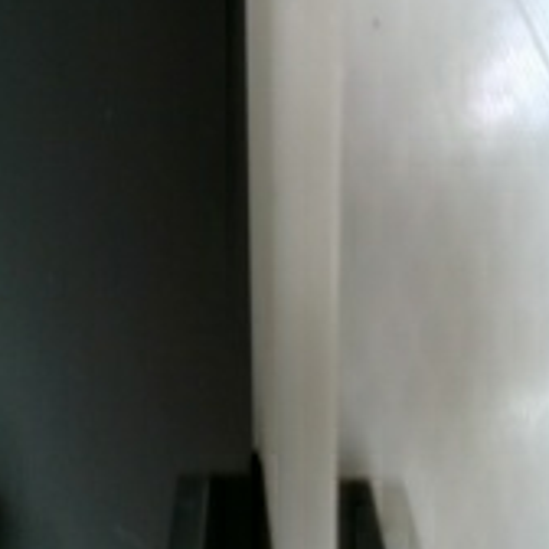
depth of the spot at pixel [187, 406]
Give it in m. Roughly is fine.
0.12 meters.
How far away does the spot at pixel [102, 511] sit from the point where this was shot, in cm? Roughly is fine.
13 centimeters.
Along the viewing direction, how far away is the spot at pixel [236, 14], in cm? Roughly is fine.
10 centimeters.
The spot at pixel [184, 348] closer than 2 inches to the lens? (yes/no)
No.
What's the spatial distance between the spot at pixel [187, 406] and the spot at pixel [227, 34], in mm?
50 millimeters.
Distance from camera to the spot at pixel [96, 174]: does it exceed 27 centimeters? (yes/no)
No.
